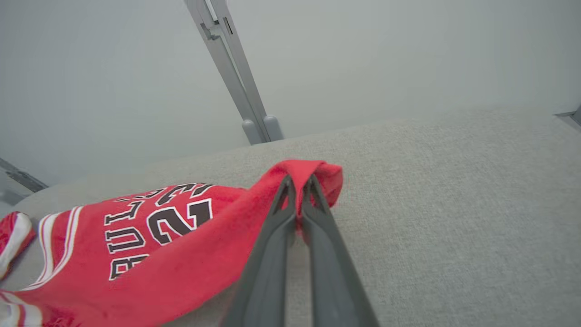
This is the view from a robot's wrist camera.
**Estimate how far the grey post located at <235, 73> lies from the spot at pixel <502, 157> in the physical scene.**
~53.8 centimeters

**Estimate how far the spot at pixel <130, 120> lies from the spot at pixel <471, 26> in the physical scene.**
~90.5 centimeters

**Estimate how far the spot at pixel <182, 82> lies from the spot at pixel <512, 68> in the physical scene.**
~83.1 centimeters

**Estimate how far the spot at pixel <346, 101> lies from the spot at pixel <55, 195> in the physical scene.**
~68.6 centimeters

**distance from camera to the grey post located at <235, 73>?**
~55.9 centimeters

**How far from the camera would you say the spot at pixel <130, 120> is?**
~65.5 centimeters

